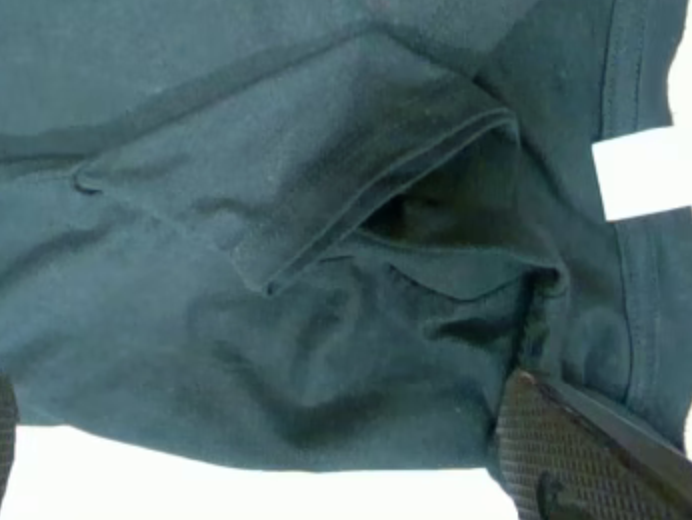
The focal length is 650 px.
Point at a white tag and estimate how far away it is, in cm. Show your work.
Location: (647, 161)
Endpoints: (641, 133), (658, 211)
Span in pixels = √((658 − 641)² + (211 − 133)²) = 80 px
Actual span ≈ 2.8 cm
Depth = focal length × actual span ÷ span in pixels = 650 × 2.8 ÷ 80 = 22.7 cm
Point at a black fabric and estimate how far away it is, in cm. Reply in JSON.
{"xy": [127, 95], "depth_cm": 26.3}
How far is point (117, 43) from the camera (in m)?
0.260
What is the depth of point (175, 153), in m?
0.263
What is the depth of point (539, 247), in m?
0.221
